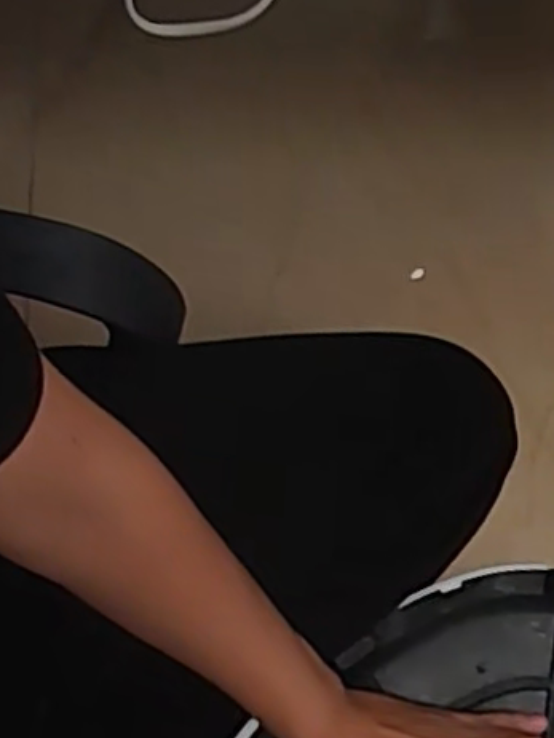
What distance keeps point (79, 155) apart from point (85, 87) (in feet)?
0.328

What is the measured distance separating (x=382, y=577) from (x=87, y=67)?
0.866m

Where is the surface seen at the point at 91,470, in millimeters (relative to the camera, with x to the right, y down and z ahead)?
(-82, 44, 442)

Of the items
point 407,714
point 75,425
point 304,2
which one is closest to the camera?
point 75,425

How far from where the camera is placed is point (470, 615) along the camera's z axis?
662 millimetres

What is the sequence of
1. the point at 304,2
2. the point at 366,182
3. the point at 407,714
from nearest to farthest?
the point at 407,714
the point at 304,2
the point at 366,182

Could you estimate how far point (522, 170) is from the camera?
1.233m

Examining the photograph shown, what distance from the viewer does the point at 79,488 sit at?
44.3 centimetres

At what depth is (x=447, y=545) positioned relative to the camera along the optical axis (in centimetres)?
65.9

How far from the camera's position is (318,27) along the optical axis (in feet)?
3.631

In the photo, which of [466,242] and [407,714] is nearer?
[407,714]

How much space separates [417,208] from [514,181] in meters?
0.129

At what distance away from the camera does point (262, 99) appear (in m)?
1.220

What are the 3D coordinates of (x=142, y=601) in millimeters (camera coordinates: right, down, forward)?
(-66, 114, 495)

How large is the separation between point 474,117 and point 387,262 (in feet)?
0.818

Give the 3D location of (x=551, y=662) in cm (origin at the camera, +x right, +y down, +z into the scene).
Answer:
(18.3, 19.4, 66.0)

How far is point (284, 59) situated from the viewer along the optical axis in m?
1.163

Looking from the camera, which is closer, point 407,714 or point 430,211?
point 407,714

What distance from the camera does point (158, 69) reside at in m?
1.237

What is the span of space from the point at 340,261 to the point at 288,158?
164mm

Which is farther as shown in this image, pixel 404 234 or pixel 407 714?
pixel 404 234

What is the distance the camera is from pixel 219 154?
4.254ft

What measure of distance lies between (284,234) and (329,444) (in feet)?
2.396
